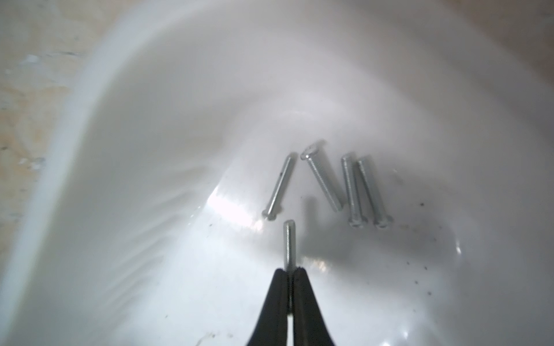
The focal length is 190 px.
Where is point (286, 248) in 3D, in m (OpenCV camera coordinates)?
(0.004, 0.040, 0.107)

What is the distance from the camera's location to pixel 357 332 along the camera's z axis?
0.115 m

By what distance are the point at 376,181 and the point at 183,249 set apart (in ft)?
0.369

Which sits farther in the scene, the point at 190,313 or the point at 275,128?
the point at 190,313

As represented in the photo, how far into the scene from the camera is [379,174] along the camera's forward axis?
96mm

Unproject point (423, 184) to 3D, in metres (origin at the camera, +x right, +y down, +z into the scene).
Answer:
(0.071, 0.006, 0.095)

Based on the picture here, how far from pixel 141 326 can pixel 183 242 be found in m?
0.066

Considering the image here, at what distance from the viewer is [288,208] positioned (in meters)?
0.104

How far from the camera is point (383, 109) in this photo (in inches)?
3.54

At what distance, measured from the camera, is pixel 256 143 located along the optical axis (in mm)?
98

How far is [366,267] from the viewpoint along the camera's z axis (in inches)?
4.20

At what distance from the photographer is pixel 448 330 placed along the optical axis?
10.9 centimetres

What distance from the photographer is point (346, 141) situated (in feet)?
0.310

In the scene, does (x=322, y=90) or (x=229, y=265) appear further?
(x=229, y=265)

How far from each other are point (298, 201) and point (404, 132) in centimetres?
5.9

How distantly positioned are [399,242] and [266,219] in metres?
0.071
